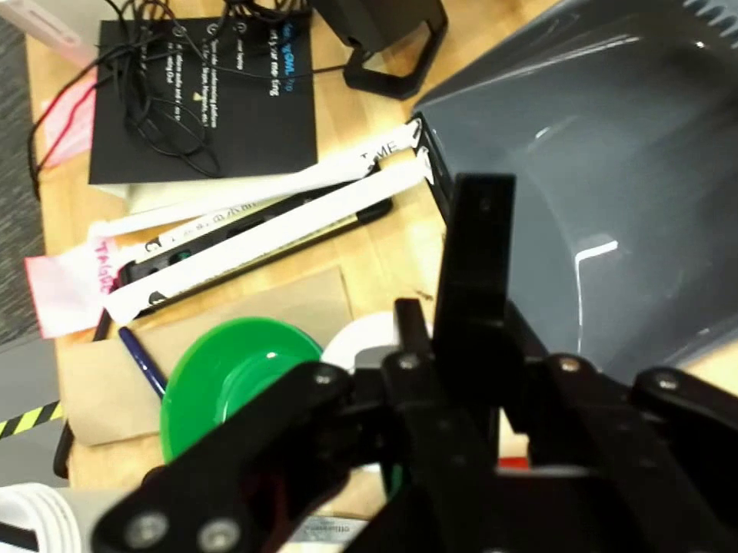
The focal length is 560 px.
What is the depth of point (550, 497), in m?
0.09
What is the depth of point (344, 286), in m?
0.39
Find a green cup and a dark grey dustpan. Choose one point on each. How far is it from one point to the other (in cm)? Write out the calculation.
Green cup: pixel (241, 355), depth ≈ 38.0 cm
Dark grey dustpan: pixel (658, 116), depth ≈ 34.7 cm
Gap in the image plane ≈ 30.4 cm
Depth gap = 38.0 - 34.7 = 3.3 cm
Straight-line distance = √(gap in the image plane² + depth gap²) = √(30.4² + 3.3²) = 30.6 cm
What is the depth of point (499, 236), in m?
0.15
